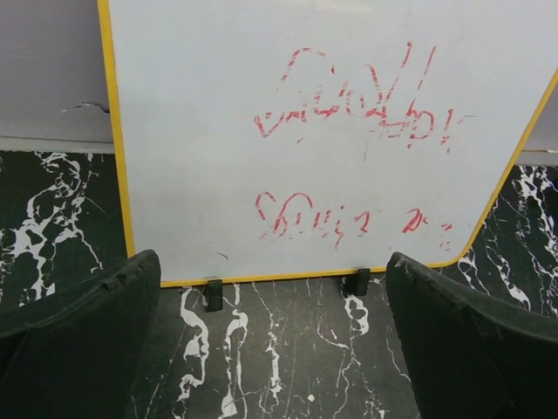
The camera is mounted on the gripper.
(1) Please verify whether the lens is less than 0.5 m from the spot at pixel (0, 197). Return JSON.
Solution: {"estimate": true}
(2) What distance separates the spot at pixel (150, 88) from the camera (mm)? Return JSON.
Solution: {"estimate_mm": 244}
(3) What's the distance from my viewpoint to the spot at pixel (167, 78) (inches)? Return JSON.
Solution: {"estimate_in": 9.6}
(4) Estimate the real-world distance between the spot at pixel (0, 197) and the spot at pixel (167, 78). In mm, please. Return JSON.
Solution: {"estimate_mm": 233}
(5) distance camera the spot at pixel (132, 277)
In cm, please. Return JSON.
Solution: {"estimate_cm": 12.0}
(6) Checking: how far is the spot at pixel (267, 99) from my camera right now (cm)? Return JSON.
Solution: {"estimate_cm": 26.5}
